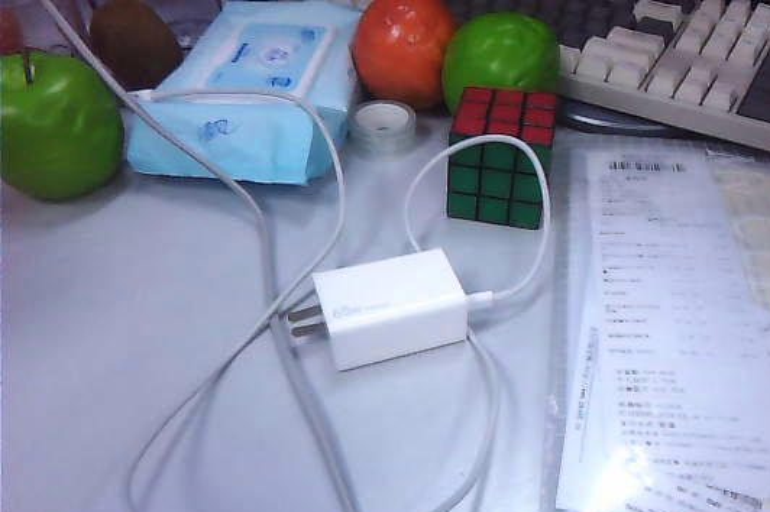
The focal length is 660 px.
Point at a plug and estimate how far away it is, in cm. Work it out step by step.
Location: (394, 307)
Endpoints: (292, 330), (462, 288)
Apparent size = √((462 - 292)² + (330 - 288)²) = 175 px
True size ≈ 8.5 cm
Depth = focal length · true size / apparent size = 660 · 8.5 / 175 = 32.1 cm
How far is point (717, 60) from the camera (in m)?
0.463
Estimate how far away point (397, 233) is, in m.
0.393
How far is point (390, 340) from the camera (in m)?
0.313
